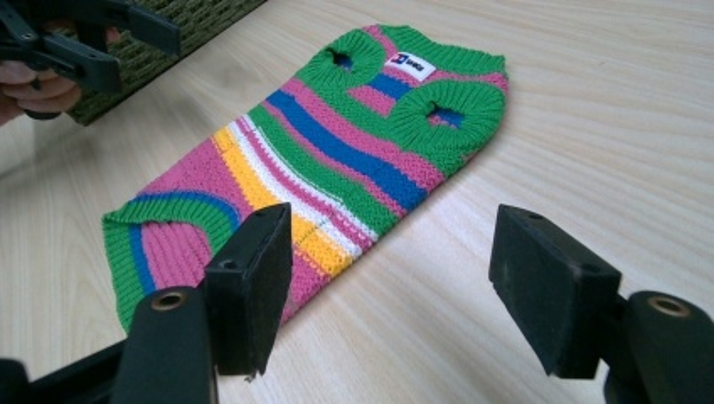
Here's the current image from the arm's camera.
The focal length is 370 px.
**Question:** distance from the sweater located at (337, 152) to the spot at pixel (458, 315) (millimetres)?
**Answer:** It's about 118 mm.

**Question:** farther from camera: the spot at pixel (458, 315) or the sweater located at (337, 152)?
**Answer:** the sweater located at (337, 152)

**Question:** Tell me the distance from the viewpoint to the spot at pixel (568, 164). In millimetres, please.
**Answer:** Around 178 mm.

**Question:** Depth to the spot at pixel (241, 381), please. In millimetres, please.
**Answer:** It's roughly 167 mm from the lens.

